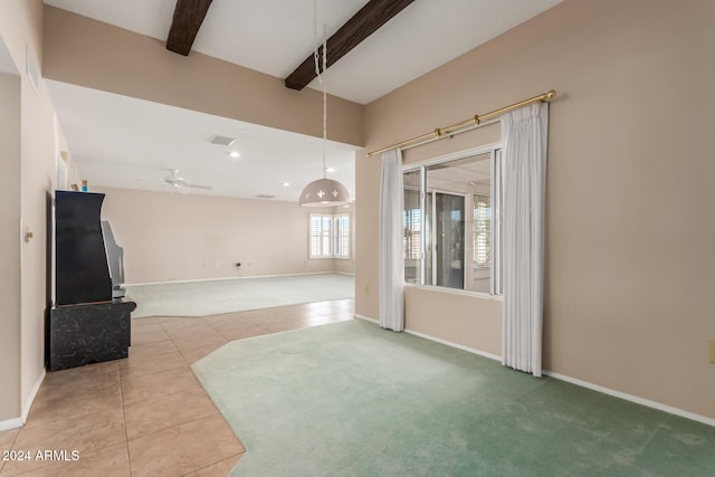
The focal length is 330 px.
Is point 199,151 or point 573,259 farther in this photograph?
point 199,151

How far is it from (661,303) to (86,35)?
5.16 m

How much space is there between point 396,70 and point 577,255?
2.80 m

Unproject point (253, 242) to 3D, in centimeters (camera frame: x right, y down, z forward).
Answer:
(-347, 15, 1095)

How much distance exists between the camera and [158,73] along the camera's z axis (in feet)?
10.8

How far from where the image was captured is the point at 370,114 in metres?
4.82

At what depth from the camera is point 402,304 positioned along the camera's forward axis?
4.34 m

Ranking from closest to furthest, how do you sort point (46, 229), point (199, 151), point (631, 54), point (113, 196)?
point (631, 54) → point (46, 229) → point (199, 151) → point (113, 196)

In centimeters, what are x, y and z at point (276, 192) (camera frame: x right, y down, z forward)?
(-241, -136, 980)

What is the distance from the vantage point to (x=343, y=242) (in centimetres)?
1230

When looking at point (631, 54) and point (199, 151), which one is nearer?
point (631, 54)

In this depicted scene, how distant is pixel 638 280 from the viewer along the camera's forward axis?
2.42 m

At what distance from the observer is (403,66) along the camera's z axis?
151 inches

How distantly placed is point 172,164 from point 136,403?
16.6 ft

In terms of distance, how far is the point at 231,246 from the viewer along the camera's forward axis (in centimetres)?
1053

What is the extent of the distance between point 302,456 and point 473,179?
3.16 meters

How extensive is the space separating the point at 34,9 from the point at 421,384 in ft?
13.9

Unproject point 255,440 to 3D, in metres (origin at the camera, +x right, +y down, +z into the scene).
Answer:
(-0.62, 1.23, 2.00)

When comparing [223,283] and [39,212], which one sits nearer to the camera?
[39,212]

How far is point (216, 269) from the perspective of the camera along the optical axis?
1025 cm

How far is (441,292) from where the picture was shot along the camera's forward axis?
12.8 feet

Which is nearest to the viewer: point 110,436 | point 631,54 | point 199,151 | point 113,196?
point 110,436

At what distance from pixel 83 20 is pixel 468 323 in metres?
4.70
